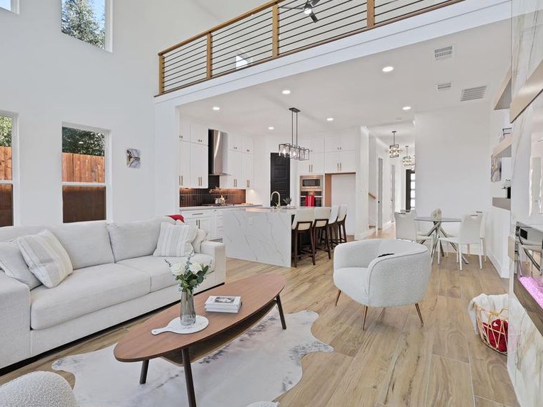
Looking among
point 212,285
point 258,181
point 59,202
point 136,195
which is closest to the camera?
point 212,285

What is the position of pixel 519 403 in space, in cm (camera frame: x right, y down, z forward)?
(140, 113, 182)

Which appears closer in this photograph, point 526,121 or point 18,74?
point 526,121

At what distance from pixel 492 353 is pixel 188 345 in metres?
2.25

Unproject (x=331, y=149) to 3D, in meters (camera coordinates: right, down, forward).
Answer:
(1.56, -1.42, 8.10)

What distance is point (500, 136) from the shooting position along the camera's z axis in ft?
15.0

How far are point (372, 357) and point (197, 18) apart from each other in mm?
7776

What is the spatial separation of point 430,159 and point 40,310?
6.59 meters

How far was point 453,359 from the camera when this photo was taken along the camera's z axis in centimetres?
227

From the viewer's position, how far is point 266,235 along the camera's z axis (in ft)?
16.9

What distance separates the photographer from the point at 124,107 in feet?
18.0

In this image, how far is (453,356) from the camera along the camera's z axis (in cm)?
232

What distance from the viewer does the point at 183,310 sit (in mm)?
1840

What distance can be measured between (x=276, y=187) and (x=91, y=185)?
4.81 metres

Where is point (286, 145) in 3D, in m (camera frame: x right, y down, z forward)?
(0.28, -1.12, 5.91)

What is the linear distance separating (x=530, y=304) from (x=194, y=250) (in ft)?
10.0

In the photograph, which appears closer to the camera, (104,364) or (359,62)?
(104,364)

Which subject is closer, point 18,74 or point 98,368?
point 98,368

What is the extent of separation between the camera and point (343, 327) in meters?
2.77

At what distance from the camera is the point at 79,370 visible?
2001 mm

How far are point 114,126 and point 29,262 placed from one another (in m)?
3.74

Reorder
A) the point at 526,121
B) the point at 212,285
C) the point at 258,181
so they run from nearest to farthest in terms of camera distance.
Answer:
the point at 526,121
the point at 212,285
the point at 258,181

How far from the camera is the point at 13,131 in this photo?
13.7 ft
